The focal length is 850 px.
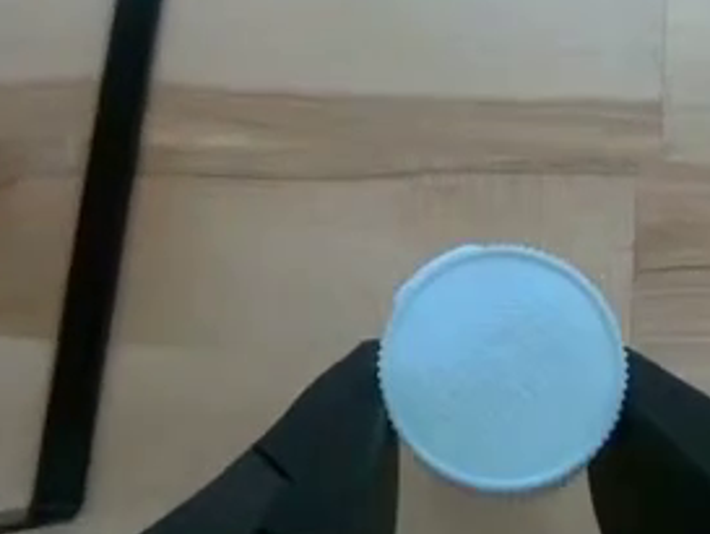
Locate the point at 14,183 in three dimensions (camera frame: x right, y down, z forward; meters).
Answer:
(-0.076, -0.019, 0.198)

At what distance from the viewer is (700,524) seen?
75 millimetres

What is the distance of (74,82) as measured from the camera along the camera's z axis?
7.84 inches

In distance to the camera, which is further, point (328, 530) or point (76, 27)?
point (76, 27)

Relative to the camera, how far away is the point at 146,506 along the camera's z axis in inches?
6.89

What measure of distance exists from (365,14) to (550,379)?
11.9cm

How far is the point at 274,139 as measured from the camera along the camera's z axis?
18.3cm

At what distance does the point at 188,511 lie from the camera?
0.067 meters

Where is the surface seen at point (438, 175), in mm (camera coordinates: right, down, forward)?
(17, -19, 172)

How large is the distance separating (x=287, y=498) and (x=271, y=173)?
0.121 meters

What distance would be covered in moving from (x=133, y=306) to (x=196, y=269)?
15 mm

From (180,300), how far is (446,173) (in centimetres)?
6.1

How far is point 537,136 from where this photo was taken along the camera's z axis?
0.168 meters

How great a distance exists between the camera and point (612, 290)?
159 millimetres

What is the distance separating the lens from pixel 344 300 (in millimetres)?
172

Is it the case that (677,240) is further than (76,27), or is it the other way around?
(76,27)

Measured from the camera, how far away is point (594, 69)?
6.61 inches

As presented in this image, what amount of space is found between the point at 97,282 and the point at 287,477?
0.417 ft

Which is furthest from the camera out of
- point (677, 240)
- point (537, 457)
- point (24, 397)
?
point (24, 397)

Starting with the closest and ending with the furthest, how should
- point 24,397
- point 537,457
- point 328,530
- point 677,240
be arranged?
point 328,530 < point 537,457 < point 677,240 < point 24,397

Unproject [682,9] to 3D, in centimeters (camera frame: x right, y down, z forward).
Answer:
(6.7, -5.2, 16.5)

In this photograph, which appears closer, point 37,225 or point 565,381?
point 565,381

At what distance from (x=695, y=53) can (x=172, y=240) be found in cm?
11.5
